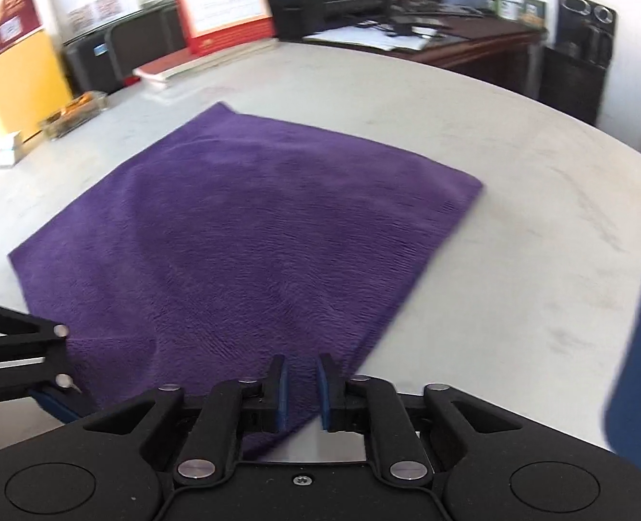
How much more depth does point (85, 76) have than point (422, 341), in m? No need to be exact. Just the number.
0.40
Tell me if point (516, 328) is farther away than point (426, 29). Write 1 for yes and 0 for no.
0
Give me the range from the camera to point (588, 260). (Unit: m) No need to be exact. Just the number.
0.21
